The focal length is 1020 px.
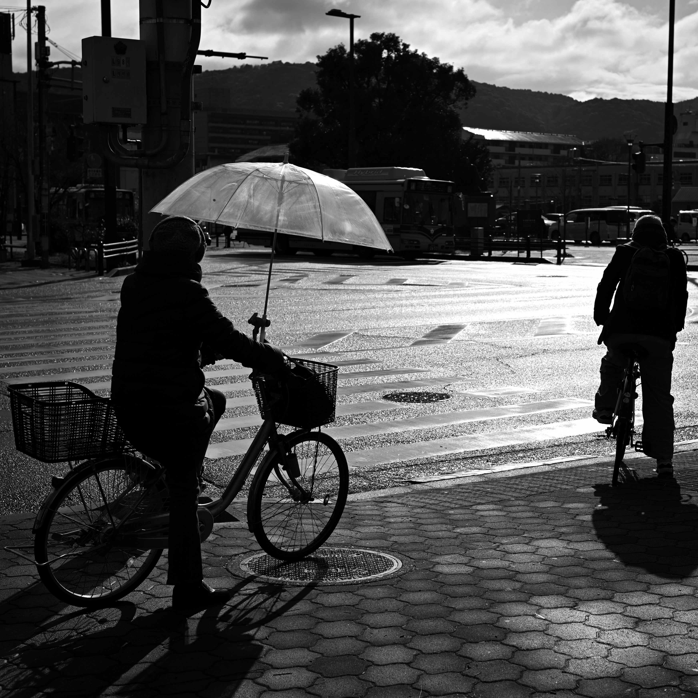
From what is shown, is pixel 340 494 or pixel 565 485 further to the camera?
pixel 565 485

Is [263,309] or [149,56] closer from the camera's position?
[149,56]

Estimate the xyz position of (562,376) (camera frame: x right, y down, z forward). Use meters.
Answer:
(2.45, 0.31, 11.66)

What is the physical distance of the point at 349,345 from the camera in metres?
14.1

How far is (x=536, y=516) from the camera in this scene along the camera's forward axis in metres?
6.12

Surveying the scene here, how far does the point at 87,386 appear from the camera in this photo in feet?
33.9

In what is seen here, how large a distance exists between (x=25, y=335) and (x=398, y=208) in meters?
29.2

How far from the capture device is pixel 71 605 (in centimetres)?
448

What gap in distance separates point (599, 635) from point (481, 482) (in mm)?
2904

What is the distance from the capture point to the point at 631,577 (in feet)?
16.2

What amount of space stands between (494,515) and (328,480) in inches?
45.8

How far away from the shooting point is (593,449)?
324 inches

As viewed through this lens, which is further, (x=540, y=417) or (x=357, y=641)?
(x=540, y=417)

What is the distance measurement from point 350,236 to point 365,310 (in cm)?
1362

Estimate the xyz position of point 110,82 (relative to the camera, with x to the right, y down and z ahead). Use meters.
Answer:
(-1.84, -2.06, 7.86)

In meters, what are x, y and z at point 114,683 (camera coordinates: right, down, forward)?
(-0.86, 1.23, 3.74)

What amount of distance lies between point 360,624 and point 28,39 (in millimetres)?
39100

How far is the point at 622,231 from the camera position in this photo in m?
65.4

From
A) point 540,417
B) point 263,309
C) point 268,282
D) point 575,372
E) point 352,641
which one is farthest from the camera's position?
point 263,309

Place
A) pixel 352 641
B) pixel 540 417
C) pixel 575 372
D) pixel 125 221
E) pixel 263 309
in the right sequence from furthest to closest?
1. pixel 125 221
2. pixel 263 309
3. pixel 575 372
4. pixel 540 417
5. pixel 352 641

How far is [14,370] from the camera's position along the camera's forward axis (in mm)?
11289

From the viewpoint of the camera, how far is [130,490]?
14.9 ft

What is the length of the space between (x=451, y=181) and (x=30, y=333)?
40882mm
